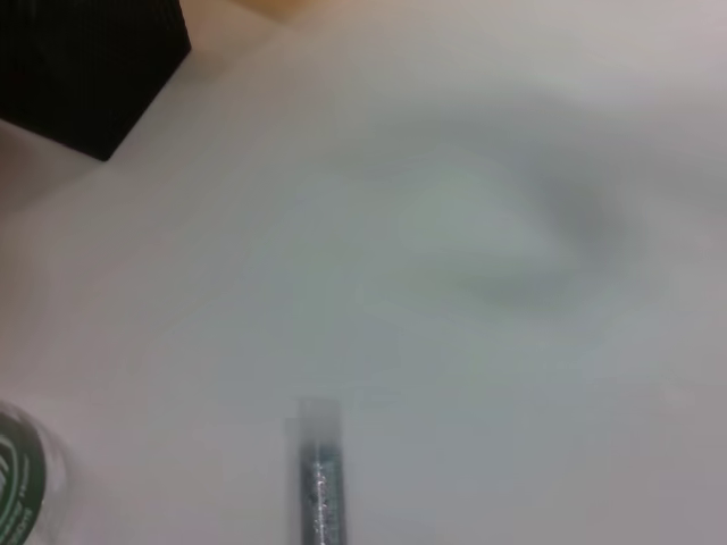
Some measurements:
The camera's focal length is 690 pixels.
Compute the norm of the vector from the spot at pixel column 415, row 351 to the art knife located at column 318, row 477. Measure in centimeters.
Roughly 5.8 cm.
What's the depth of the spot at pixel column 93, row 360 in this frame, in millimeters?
Roughly 254 mm.
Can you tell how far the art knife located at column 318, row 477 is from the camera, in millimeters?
Roughly 237 mm.
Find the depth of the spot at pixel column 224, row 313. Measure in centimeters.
Roughly 26.3 cm.
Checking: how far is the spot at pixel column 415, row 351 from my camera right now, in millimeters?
Roughly 258 mm.
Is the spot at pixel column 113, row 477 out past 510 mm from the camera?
No.
